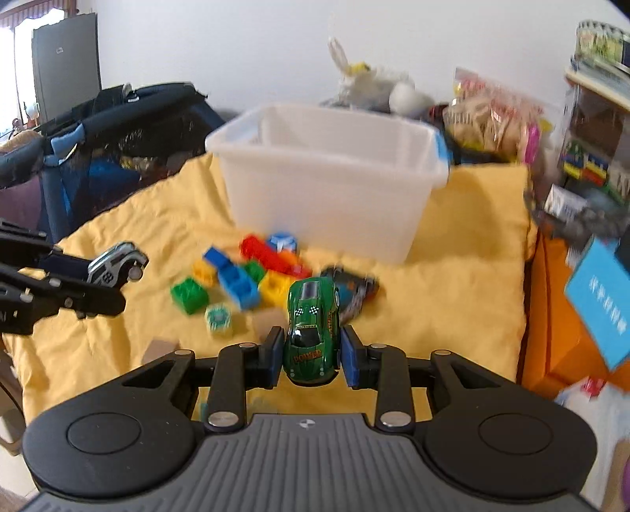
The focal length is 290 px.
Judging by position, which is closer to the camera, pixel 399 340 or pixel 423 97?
pixel 399 340

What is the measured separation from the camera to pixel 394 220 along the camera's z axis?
29.7cm

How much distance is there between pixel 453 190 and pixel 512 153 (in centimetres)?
18.5

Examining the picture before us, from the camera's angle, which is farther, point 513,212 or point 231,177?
point 513,212

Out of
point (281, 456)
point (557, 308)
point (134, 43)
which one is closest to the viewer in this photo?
point (281, 456)

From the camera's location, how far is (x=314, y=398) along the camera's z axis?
215 mm

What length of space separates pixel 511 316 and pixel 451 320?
0.078 meters

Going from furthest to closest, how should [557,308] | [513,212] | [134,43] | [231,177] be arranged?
[134,43] → [513,212] → [231,177] → [557,308]

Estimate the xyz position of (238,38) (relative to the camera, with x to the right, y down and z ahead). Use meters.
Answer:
(-0.263, -0.810, 0.794)

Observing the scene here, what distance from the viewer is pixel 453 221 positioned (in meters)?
0.389

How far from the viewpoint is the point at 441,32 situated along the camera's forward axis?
1.592 feet

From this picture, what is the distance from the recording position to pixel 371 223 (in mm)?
310

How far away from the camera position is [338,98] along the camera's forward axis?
0.641 meters

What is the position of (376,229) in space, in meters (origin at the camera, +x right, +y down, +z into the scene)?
(0.070, -0.039, 0.314)

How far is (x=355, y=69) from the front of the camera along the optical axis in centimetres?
54.7

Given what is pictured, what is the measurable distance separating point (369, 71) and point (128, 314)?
0.658m

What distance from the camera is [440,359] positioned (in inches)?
3.33

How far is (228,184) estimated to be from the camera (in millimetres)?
333

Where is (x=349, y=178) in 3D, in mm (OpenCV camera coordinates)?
(36, -84, 274)

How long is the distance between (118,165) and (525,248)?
1.113 meters

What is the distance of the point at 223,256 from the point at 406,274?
207 mm

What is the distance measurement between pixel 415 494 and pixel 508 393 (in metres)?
0.039

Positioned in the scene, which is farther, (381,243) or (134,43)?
(134,43)
